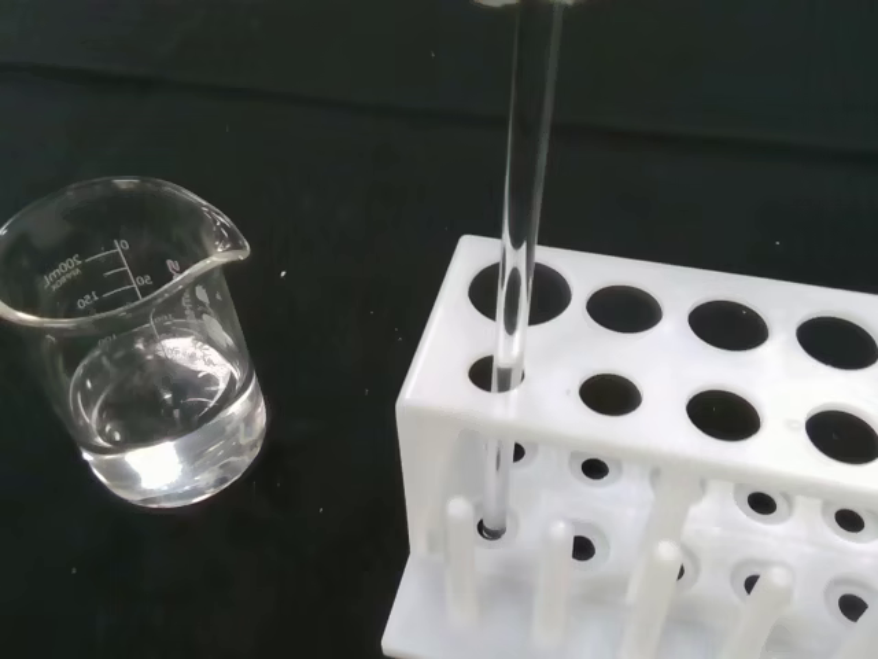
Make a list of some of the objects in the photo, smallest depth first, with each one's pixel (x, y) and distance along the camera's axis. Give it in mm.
white plastic test tube rack: [682, 463], 206 mm
clear glass beaker: [115, 288], 298 mm

